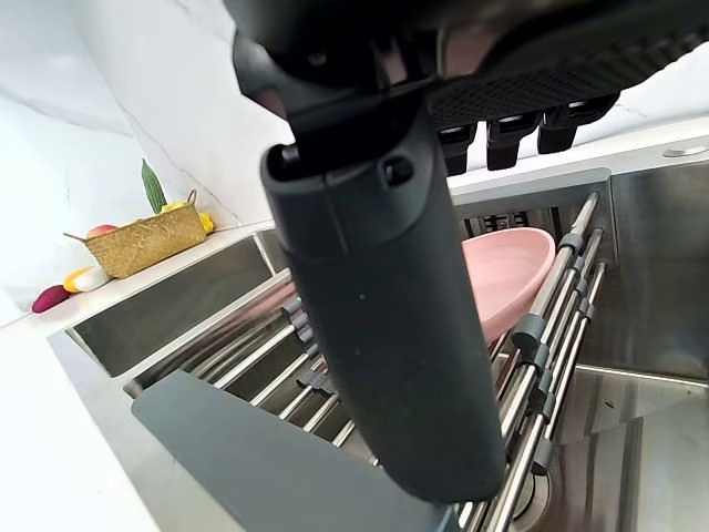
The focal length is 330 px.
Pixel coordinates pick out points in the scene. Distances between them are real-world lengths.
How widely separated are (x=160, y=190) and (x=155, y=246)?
20.5cm

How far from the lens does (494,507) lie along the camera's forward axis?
110 millimetres

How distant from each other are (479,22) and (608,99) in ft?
0.143

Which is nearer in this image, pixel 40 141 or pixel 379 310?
pixel 379 310

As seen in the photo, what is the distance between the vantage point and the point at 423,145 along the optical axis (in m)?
0.045

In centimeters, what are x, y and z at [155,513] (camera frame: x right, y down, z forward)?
(-7.2, 8.5, 11.5)

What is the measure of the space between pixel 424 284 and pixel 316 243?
1.6 cm

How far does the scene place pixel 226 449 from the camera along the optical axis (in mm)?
137

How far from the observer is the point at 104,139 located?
910 millimetres

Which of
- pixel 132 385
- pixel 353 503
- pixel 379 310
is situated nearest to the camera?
pixel 379 310

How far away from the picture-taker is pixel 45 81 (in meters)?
0.865

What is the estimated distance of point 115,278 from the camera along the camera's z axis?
749mm

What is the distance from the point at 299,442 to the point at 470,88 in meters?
0.127

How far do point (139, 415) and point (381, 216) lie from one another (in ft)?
0.679

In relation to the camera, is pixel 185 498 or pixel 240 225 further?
pixel 240 225

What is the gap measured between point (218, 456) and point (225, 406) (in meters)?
0.024

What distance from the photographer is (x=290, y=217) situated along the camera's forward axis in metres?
0.045

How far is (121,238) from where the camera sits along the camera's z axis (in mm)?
739

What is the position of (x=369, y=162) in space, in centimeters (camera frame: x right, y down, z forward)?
(0.1, -1.4, 4.3)

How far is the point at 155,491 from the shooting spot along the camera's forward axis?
0.125m

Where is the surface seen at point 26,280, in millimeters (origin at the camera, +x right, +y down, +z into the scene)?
(-851, 27, 827)

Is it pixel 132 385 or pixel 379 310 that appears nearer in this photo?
pixel 379 310

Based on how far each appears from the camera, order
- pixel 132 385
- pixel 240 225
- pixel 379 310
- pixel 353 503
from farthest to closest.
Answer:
1. pixel 240 225
2. pixel 132 385
3. pixel 353 503
4. pixel 379 310
